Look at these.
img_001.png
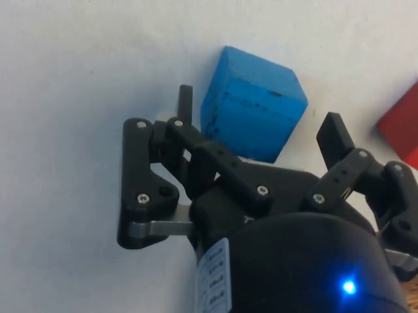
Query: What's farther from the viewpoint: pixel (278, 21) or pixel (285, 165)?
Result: Pixel (285, 165).
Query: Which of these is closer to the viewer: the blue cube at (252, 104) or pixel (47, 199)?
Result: The blue cube at (252, 104).
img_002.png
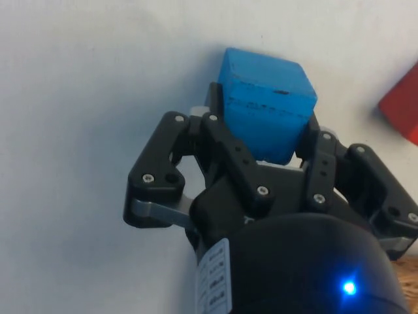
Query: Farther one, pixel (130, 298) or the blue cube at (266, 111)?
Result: Pixel (130, 298).
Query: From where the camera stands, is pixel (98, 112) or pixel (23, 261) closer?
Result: Pixel (98, 112).
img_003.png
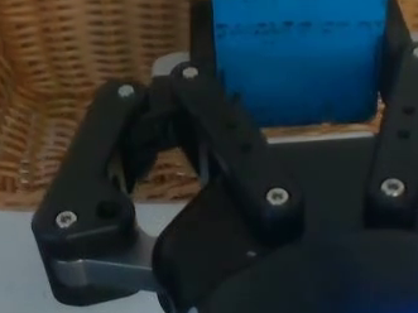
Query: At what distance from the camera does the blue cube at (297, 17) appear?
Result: 194 millimeters.
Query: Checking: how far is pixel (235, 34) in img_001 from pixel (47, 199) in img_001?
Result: 201 millimeters.
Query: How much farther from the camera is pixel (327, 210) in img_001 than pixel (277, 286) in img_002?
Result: 34 millimeters.
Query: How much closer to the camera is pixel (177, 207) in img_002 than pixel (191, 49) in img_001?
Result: 104 millimeters.
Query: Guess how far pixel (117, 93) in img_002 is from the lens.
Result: 284 millimeters.
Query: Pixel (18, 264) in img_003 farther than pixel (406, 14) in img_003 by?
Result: 118 millimeters.
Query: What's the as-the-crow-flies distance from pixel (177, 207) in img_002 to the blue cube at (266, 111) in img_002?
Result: 84 millimeters.
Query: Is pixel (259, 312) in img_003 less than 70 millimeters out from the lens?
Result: Nope.
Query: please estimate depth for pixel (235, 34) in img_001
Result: 252 millimeters.
